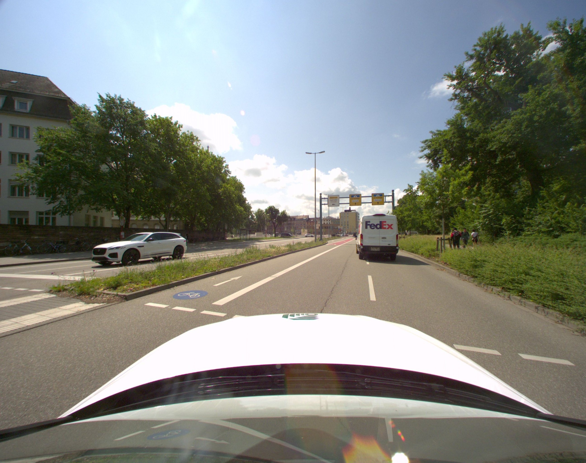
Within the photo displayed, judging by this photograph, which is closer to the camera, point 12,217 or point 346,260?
point 346,260

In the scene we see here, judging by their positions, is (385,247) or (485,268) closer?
(485,268)

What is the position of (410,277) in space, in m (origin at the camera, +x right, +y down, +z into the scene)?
(3.88, 1.57, 7.47)

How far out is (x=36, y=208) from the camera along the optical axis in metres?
25.4

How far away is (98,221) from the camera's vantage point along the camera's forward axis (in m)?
32.5

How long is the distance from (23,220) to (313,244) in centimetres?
3312

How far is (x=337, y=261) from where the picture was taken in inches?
443

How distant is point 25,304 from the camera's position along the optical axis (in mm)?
4339

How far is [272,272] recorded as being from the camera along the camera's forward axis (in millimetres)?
8068

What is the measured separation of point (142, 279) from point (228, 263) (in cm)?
323

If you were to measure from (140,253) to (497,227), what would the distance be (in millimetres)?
24951

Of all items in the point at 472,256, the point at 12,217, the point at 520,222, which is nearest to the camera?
the point at 472,256

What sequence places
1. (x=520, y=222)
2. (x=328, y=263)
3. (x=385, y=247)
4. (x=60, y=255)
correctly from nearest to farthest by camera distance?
(x=328, y=263) < (x=385, y=247) < (x=520, y=222) < (x=60, y=255)

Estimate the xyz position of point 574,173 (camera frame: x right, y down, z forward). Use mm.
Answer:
(25267, -5058, 19984)

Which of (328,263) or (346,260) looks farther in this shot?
(346,260)

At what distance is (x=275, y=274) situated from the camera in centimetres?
760

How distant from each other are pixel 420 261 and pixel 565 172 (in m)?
18.4

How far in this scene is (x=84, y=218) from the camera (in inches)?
1165

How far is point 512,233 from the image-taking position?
1543 cm

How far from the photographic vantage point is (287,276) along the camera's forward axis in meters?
7.39

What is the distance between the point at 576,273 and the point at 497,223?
57.8 ft

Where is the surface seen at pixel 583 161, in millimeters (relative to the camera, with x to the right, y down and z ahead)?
(23001, -5488, 17622)

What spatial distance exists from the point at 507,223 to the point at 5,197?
48456mm
